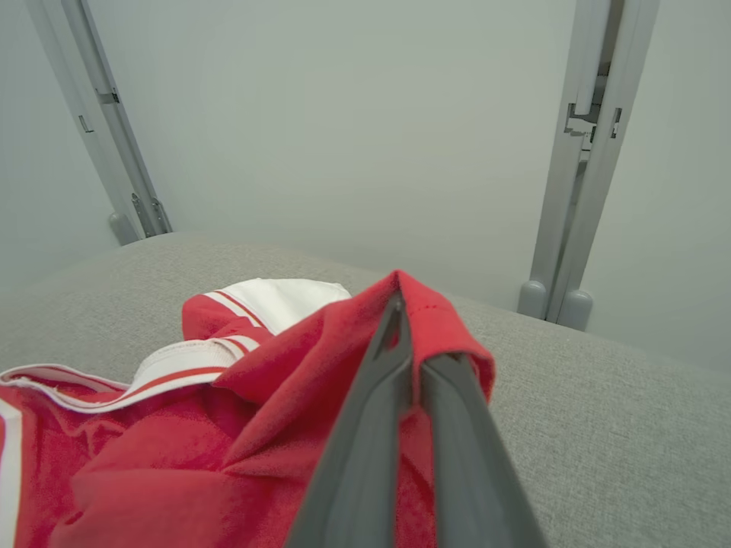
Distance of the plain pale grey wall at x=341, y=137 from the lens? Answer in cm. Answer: 64.7 centimeters or so.
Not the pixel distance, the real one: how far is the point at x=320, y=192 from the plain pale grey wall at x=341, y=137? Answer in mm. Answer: Around 125 millimeters, point to point.
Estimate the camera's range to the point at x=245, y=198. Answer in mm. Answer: Somewhere near 865 millimeters.
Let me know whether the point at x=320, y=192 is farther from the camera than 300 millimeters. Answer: Yes.
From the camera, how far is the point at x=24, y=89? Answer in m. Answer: The camera is 0.747 meters from the point at x=24, y=89.
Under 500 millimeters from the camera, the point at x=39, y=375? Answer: Yes.
